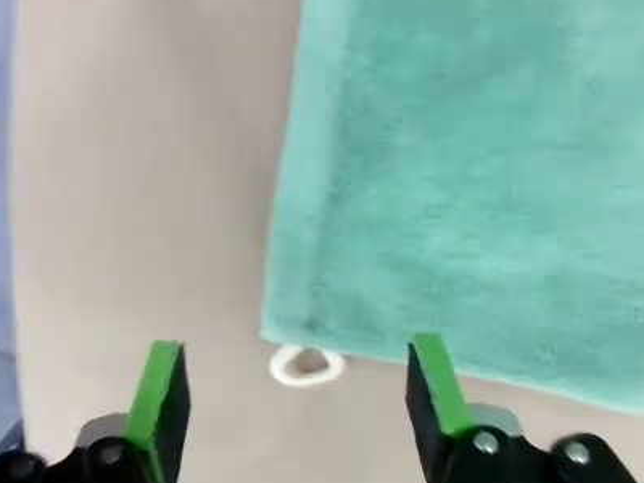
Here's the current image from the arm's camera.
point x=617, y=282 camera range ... 203 millimetres
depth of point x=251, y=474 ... 270 millimetres
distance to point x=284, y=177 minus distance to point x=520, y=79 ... 31 millimetres
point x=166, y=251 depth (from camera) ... 243 millimetres
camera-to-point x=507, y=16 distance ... 183 millimetres
